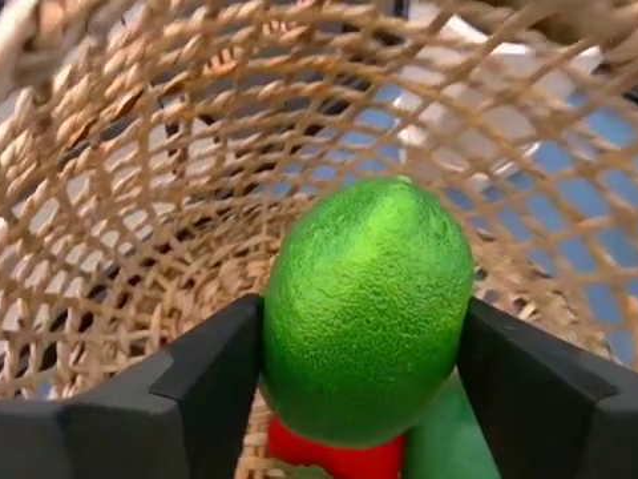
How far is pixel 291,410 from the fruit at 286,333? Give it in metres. About 0.02 m.
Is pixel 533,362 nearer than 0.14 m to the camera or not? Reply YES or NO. YES.
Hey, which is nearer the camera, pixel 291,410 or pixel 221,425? Pixel 221,425.
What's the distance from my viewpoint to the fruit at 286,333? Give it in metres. About 0.09 m.
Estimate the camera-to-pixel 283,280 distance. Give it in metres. About 0.10 m.
